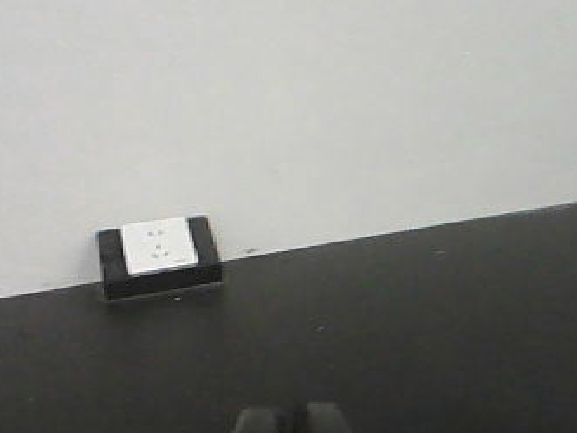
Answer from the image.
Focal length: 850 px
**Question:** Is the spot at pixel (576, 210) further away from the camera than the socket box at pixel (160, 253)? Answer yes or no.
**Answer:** Yes

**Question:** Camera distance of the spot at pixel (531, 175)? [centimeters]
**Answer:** 126.5 centimeters

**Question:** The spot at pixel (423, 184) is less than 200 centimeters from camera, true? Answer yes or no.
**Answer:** Yes

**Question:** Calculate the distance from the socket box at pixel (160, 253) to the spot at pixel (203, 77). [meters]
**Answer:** 0.234 meters

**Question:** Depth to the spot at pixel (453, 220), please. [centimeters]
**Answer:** 124.5 centimeters

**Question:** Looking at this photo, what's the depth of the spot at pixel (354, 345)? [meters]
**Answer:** 0.827 meters

